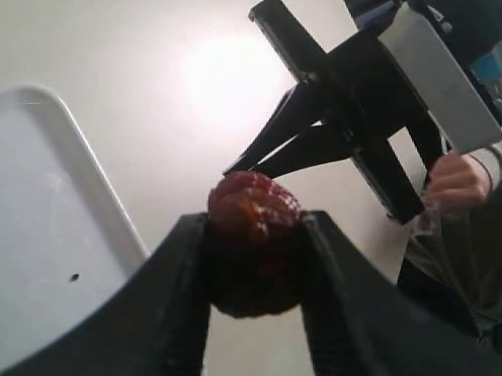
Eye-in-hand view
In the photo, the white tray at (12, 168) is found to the left of the gripper.
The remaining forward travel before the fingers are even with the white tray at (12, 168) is 181 mm.
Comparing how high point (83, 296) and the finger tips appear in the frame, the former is lower.
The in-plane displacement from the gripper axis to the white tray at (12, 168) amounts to 149 mm left and 69 mm down.
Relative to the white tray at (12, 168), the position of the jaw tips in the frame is lower.
